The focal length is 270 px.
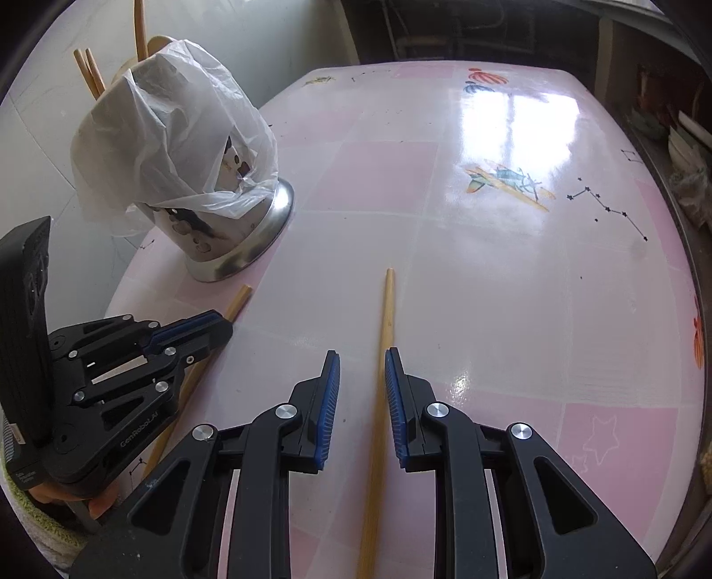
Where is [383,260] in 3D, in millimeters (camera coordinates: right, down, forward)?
(12, -20, 165)

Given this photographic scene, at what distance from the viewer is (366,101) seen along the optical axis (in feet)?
0.94

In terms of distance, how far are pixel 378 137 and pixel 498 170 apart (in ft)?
0.39

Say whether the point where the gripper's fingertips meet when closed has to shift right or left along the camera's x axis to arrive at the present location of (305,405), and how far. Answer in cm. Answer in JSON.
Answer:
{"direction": "left", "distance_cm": 2.0}

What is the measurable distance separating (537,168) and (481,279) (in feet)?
0.41

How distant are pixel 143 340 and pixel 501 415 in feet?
0.66

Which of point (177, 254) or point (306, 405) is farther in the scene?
point (177, 254)

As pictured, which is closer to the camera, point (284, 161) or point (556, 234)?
point (556, 234)

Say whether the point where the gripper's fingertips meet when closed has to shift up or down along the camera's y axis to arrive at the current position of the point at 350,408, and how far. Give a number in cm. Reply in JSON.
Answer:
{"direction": "down", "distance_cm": 2.1}

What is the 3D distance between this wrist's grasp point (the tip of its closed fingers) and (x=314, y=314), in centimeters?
4.9

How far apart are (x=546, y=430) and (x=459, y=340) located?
0.07 m

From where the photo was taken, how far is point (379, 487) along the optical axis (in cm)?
10.6

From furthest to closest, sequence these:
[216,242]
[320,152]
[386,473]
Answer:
[320,152] → [216,242] → [386,473]

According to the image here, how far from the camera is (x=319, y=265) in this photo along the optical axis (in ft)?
0.57

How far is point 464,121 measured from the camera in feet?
0.73

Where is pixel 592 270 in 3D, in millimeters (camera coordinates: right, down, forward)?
(142, -15, 125)

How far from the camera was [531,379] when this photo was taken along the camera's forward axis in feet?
0.37

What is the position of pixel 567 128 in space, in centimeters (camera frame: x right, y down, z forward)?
(21.8, -17.6, 19.1)

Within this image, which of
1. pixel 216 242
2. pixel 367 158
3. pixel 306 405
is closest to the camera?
pixel 306 405

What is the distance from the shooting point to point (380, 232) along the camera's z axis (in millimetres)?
176

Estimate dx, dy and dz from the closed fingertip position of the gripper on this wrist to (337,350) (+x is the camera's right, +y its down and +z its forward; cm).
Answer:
(-1.5, -0.6, 1.6)

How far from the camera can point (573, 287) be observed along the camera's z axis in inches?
4.91

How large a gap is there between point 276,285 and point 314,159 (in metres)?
0.14

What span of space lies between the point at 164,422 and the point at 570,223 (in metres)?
0.27

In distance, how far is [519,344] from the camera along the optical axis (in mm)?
121

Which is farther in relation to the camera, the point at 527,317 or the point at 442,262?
the point at 442,262

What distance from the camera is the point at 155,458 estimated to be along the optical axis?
0.429 feet
